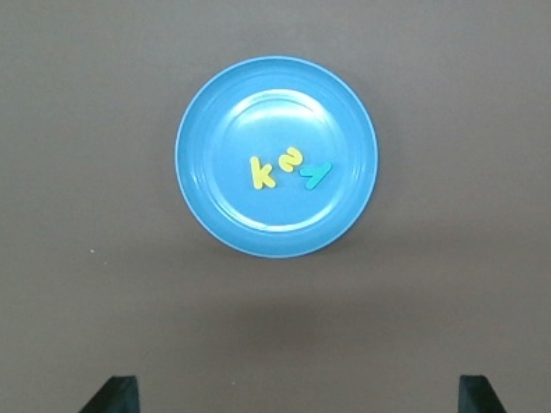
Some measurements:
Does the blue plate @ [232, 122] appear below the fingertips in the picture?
no
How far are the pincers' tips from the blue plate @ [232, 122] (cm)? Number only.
40.5
